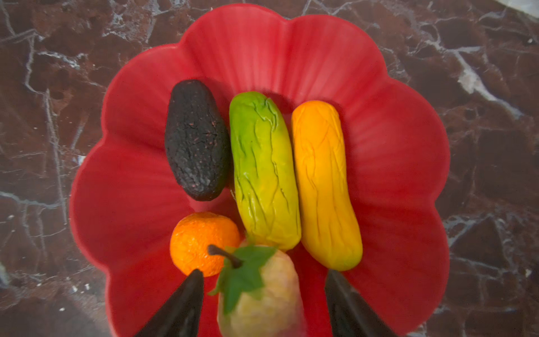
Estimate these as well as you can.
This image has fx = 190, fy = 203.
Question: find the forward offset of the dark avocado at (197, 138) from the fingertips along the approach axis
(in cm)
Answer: Around 6.9 centimeters forward.

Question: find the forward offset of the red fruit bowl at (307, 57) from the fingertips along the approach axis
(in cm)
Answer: Around 12.3 centimeters forward.

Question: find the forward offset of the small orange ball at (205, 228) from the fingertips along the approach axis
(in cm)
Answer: Around 3.7 centimeters forward.

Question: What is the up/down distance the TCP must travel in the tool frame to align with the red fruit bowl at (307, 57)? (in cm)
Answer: That's 9.4 centimeters up, gripper frame.

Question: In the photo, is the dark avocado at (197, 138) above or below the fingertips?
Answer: In the photo, the dark avocado at (197, 138) is above the fingertips.

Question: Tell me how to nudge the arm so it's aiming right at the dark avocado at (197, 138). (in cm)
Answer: Adjust 4.5 centimeters to the left and 4.5 centimeters up.

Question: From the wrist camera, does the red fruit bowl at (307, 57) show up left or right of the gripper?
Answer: That's right.

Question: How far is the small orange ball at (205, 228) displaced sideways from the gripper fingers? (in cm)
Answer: For the small orange ball at (205, 228): 3.8 centimeters to the left.

